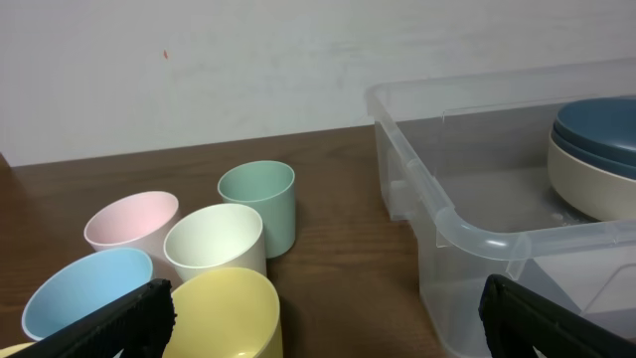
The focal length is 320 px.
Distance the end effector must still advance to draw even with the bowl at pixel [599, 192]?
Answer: 0.194 m.
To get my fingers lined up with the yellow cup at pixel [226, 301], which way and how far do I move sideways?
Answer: 0.066 m to the left.
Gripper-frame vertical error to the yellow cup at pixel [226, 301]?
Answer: 0.104 m down.
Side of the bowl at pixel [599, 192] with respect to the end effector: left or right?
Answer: Right.
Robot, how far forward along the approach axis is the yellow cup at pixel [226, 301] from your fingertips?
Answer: 0.095 m.
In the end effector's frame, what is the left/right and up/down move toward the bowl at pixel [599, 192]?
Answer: 0.263 m to the right and 0.070 m down.
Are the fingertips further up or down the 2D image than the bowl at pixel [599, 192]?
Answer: Down.
